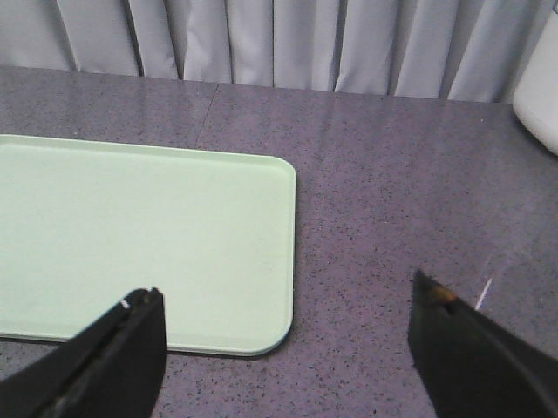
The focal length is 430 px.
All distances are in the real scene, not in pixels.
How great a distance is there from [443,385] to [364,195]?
40.2 cm

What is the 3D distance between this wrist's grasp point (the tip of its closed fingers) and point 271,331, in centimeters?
23.0

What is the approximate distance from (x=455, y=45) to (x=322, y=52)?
20.6cm

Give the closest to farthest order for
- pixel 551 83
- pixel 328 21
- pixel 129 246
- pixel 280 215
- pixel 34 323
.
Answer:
1. pixel 34 323
2. pixel 129 246
3. pixel 280 215
4. pixel 551 83
5. pixel 328 21

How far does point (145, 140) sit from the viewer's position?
1.820 ft

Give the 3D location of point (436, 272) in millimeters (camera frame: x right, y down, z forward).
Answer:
(149, 68, 401)

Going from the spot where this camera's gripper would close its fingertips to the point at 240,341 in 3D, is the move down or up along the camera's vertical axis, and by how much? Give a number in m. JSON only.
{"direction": "down", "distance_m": 0.076}

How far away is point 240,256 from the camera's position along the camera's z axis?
0.398 m

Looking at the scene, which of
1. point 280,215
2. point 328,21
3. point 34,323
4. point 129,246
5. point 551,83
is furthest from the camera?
point 328,21

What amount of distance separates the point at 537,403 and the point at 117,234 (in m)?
0.392

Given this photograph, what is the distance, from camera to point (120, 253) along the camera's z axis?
0.390 meters

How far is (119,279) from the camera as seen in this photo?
1.204 feet

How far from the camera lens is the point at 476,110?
69.0 cm

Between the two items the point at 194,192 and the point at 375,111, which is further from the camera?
the point at 375,111

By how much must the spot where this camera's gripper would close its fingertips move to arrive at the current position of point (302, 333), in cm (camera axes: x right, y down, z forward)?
(1.8, 7.4, 22.3)

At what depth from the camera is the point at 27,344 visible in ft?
1.041

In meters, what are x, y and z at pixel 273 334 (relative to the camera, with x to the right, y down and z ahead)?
(-0.002, 0.105, 0.332)

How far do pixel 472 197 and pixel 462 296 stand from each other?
162mm

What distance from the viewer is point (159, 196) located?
0.454 meters

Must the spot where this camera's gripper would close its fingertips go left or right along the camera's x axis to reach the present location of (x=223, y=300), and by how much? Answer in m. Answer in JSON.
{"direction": "left", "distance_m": 0.047}

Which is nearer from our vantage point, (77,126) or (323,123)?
(77,126)

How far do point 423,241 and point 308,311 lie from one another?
152 millimetres

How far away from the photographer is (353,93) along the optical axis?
715mm

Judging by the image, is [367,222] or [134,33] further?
[134,33]

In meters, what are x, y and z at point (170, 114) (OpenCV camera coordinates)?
(-0.152, -0.122, 0.619)

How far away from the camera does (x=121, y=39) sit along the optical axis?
684 mm

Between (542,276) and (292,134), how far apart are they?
33.6 cm
